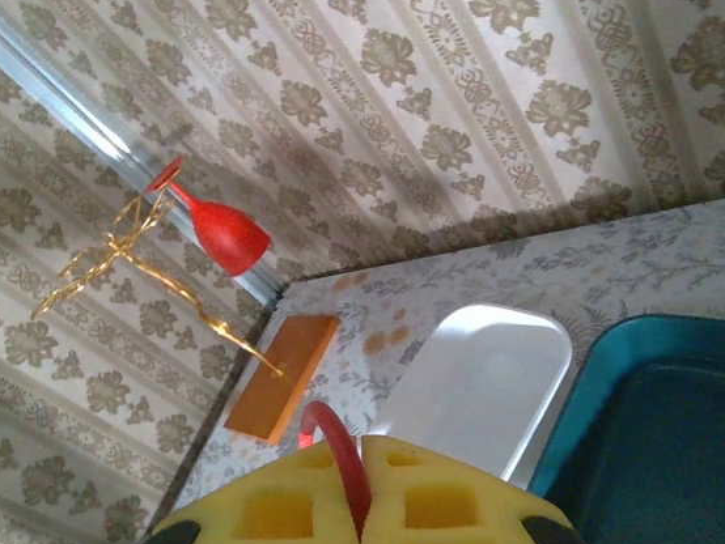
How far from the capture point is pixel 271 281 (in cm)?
102.1

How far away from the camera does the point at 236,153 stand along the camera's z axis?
2.549ft

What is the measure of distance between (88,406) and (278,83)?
21.56 inches

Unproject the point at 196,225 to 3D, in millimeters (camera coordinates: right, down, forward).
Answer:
(-228, -64, 696)

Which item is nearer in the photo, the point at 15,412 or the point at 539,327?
the point at 539,327

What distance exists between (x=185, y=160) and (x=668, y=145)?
26.81 inches

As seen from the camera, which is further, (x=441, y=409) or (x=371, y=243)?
(x=371, y=243)

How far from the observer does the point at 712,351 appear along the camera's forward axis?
412 millimetres

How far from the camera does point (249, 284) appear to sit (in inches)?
39.56

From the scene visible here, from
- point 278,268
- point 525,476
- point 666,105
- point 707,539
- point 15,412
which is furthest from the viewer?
point 278,268

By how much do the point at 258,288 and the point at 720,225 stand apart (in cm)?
75.9

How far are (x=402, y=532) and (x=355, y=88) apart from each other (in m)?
0.607

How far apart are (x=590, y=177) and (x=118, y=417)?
75.5 centimetres

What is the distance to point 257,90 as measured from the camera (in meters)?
0.666

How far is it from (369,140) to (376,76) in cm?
9.5

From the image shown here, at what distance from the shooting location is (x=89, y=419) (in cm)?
75.4

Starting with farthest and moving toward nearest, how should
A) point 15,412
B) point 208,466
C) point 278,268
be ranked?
point 278,268 → point 208,466 → point 15,412

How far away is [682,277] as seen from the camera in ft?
1.677

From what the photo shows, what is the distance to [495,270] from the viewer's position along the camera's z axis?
0.676 metres

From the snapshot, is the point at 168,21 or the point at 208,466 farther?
the point at 208,466

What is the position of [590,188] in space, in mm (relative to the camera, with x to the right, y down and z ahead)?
(272, -99, 610)

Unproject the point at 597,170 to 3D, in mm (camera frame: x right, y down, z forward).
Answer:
(270, -117, 588)

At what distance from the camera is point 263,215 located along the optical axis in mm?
875
